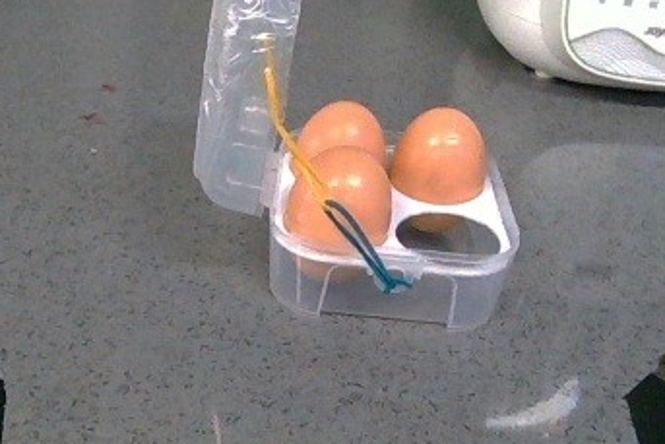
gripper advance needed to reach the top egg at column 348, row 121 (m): 0.236
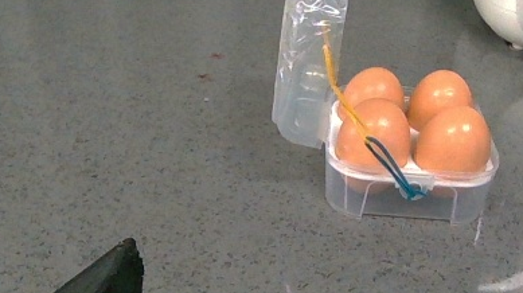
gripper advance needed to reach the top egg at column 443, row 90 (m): 0.229
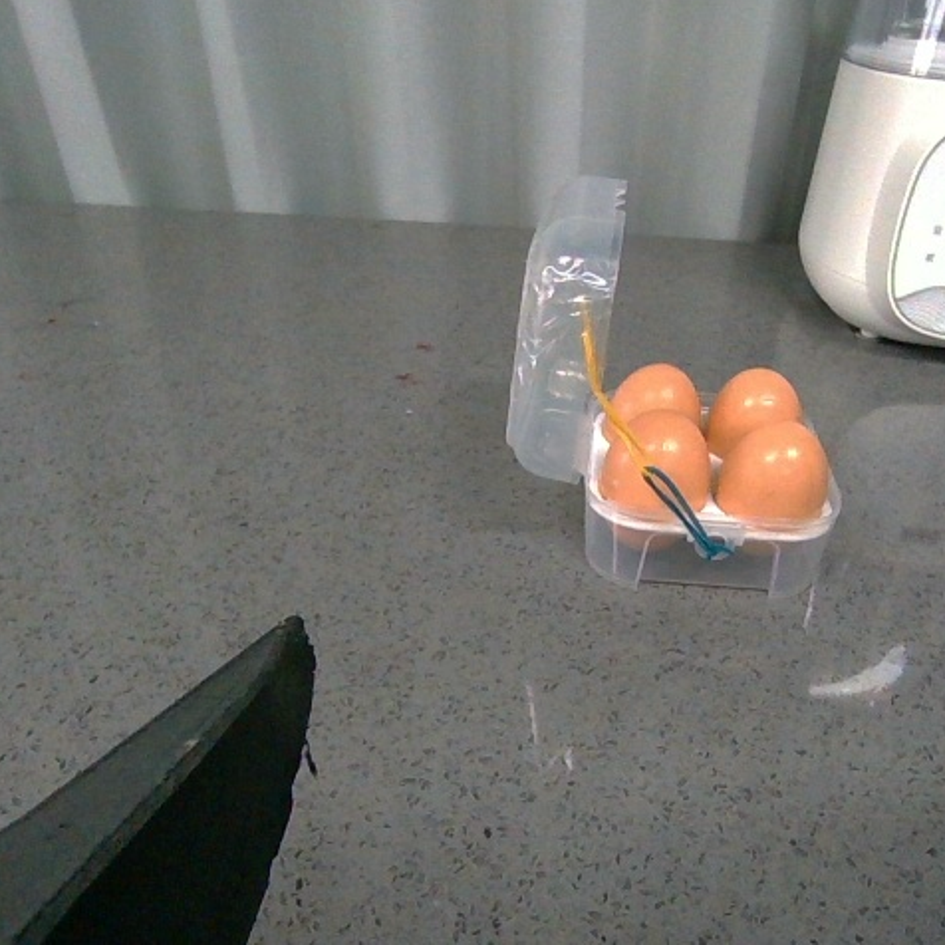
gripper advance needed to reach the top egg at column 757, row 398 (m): 0.230
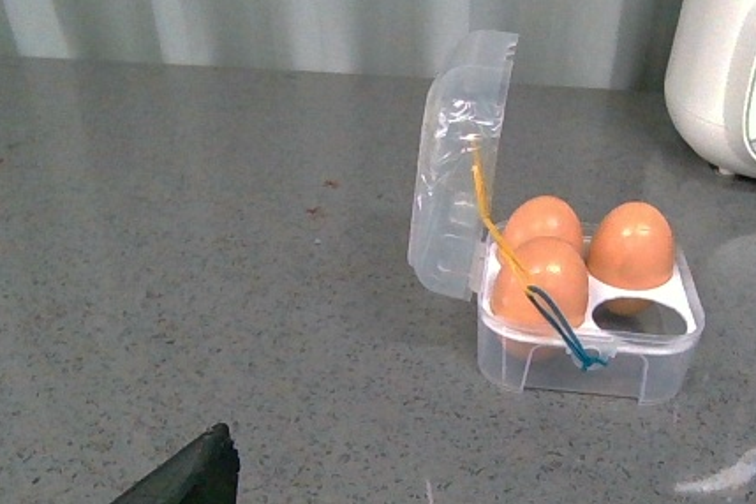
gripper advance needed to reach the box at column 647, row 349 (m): 0.167
